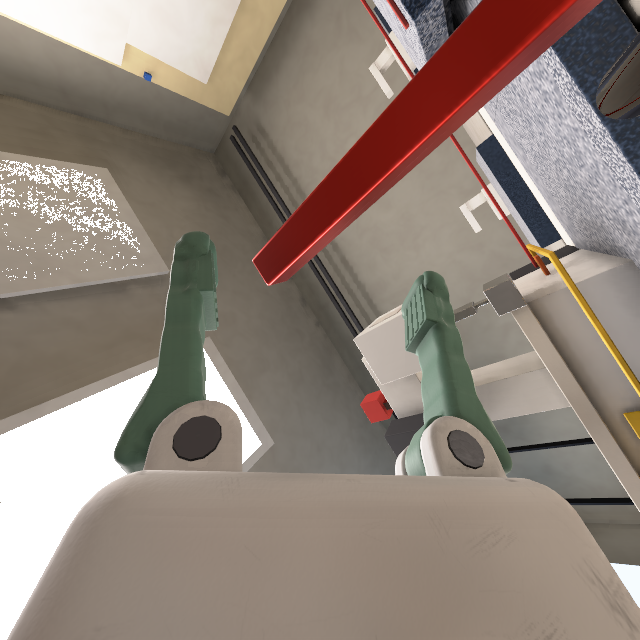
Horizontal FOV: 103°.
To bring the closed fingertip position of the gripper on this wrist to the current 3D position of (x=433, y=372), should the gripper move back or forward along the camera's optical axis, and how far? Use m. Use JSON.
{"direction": "back", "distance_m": 0.040}

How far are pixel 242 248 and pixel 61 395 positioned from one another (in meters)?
3.34

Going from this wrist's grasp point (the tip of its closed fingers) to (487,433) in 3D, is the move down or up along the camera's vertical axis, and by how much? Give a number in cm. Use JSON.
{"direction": "down", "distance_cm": 5.6}

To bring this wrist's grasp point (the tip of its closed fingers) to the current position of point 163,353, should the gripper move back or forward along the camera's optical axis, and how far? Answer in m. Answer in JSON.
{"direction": "back", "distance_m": 0.065}

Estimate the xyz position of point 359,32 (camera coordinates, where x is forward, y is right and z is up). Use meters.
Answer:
(3.525, 0.554, 4.033)

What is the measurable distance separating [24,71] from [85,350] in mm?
3508

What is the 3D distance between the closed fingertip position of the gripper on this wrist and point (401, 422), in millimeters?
655

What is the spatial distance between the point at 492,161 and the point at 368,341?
1.53 m

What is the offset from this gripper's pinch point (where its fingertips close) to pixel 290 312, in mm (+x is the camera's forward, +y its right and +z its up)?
(4765, -574, 123)

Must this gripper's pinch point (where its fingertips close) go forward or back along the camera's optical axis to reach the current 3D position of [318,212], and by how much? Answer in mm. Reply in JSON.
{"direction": "back", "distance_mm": 37}

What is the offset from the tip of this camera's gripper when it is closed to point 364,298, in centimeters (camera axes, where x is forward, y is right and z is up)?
(454.9, 83.0, 37.7)

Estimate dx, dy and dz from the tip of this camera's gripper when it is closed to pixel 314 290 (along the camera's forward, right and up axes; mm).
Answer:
(5073, -113, 588)

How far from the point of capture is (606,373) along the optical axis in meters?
0.46

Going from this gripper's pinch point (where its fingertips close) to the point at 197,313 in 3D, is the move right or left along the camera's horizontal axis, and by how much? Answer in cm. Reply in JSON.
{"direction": "left", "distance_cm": 4.1}

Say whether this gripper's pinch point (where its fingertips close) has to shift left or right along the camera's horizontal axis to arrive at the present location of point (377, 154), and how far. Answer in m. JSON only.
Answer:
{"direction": "right", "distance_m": 0.019}

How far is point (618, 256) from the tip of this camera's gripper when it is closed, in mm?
614

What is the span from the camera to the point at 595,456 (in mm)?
3575

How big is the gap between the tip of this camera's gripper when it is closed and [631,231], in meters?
0.50

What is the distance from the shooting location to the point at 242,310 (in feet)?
13.49

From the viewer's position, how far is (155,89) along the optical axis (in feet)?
12.72
